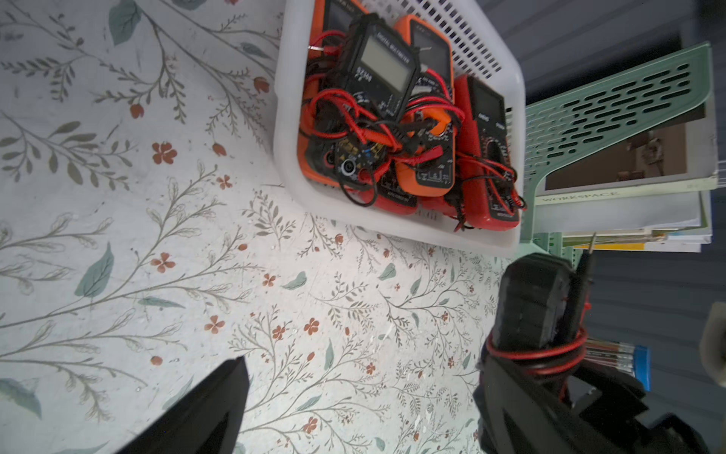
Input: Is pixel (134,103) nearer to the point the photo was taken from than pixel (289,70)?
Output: No.
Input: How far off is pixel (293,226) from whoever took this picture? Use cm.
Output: Around 26.3 cm.
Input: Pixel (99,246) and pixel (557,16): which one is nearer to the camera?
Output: Pixel (99,246).
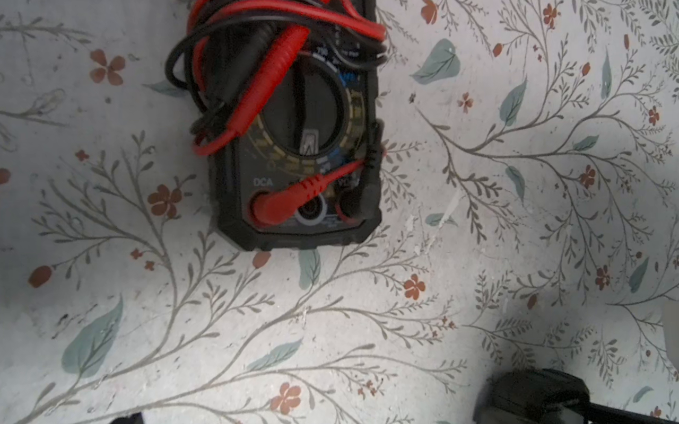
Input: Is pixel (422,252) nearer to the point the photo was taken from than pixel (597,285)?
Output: Yes.
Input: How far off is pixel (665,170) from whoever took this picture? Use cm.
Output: Around 32.1 cm.
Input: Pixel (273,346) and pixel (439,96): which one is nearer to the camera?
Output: Pixel (273,346).
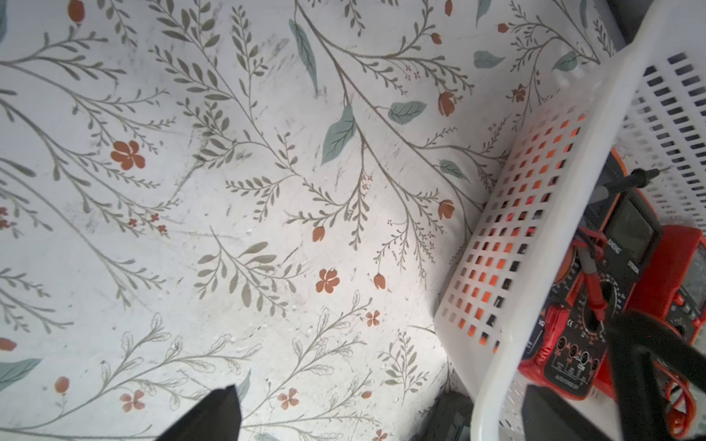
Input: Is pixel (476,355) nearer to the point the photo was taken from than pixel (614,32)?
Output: Yes.
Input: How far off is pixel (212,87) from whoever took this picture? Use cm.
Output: Around 18.0 cm.
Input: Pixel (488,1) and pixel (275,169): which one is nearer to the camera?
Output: Pixel (275,169).
